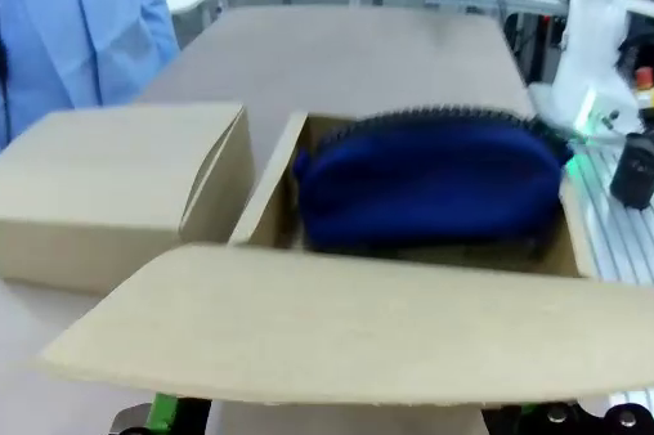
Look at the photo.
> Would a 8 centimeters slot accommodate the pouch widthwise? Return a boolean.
False
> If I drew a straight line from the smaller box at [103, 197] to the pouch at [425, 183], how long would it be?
Around 24.9 centimeters.
